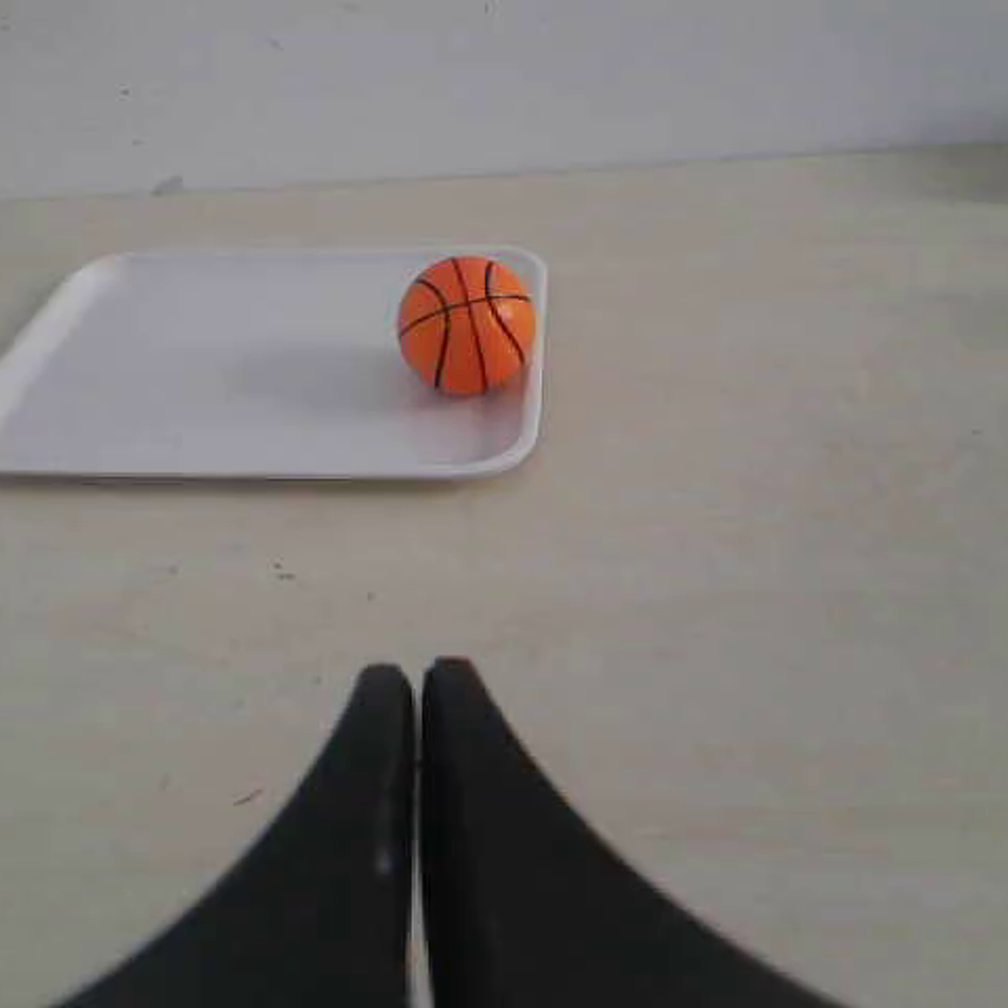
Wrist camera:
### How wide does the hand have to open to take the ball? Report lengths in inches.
2.3 inches

